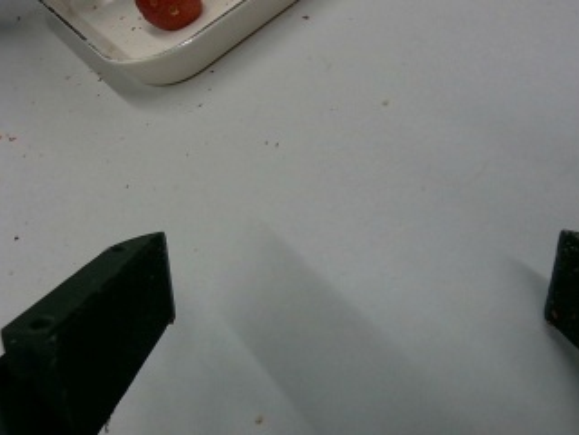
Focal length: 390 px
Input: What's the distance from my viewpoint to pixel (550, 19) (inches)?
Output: 5.6 in
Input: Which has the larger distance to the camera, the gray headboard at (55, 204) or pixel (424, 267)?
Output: not found
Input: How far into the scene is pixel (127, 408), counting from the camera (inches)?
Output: 4.3 in
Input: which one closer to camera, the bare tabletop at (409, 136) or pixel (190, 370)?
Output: pixel (190, 370)
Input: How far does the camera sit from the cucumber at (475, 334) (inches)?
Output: not in the image
